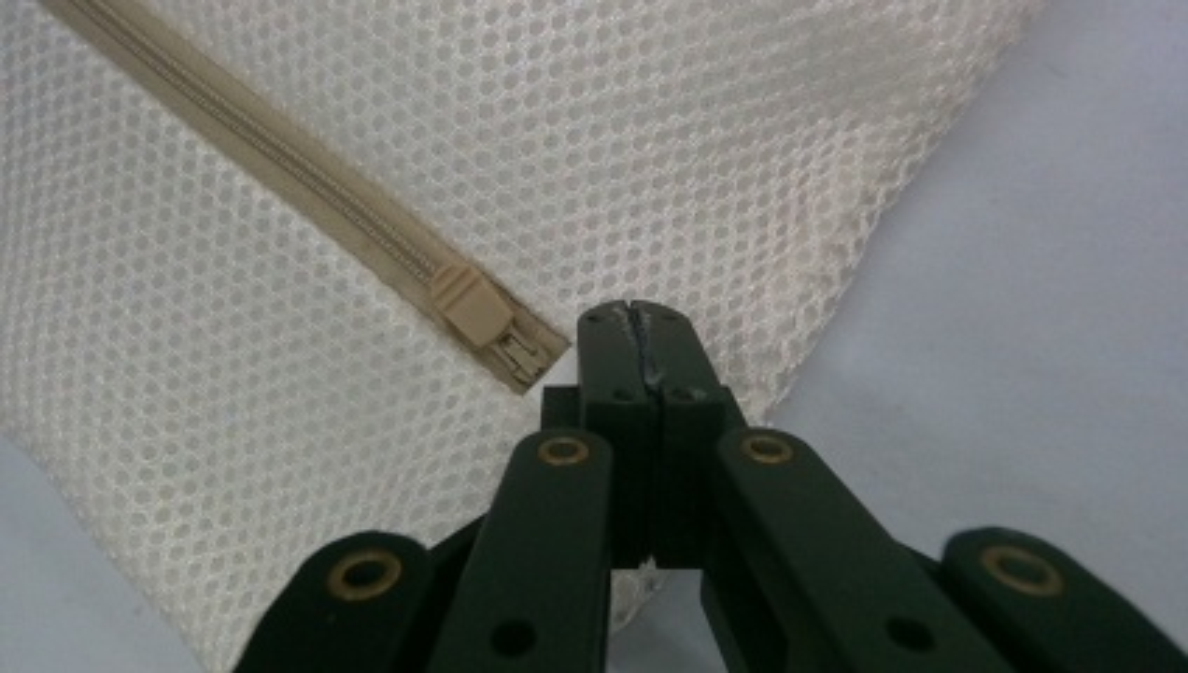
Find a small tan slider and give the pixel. <480, 307>
